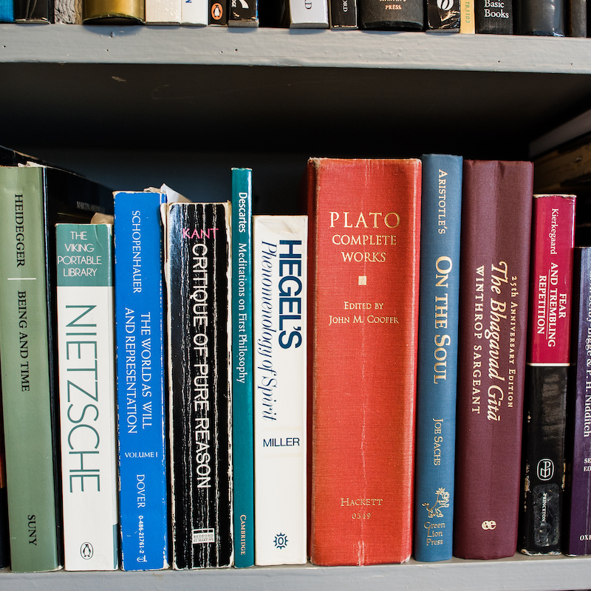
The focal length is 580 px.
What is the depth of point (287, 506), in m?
0.337
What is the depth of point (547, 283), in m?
0.343
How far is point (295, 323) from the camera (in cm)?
33.4
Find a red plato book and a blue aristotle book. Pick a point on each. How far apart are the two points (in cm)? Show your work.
Red plato book: pixel (361, 357), depth ≈ 33.6 cm
Blue aristotle book: pixel (438, 358), depth ≈ 33.9 cm
Offset across the image ≈ 4.5 cm
Depth offset = 33.9 - 33.6 = 0.3 cm
Distance = √(offset across the image² + depth offset²) = √(4.5² + 0.3²) = 4.5 cm
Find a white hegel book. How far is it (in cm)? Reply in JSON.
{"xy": [279, 384], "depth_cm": 33.5}
